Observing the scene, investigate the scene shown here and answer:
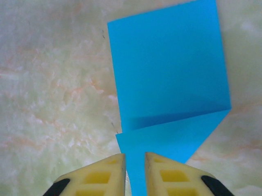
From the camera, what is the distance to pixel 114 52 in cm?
16.5

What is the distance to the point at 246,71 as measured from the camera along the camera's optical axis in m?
0.127

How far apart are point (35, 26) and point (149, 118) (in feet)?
0.914

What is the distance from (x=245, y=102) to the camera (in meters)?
0.126

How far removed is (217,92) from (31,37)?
0.323 metres

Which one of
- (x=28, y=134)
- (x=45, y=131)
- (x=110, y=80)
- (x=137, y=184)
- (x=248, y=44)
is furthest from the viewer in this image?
(x=28, y=134)

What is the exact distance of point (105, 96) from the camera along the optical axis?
197 millimetres

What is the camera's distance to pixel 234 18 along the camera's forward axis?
0.133 m

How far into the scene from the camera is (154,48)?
15.4cm

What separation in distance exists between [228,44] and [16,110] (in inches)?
14.01

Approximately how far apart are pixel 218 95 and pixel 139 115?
0.073 m

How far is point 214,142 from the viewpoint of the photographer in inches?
5.32

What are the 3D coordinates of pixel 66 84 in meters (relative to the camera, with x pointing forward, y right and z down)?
(0.235, -0.097, -0.019)

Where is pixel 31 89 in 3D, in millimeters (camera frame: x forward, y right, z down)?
(281, -180, -15)

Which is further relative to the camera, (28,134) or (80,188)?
(28,134)

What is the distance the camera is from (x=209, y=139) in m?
0.137

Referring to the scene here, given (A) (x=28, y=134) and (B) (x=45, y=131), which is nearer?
(B) (x=45, y=131)

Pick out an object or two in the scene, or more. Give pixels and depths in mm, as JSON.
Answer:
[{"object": "paper", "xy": [168, 81], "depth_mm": 150}]
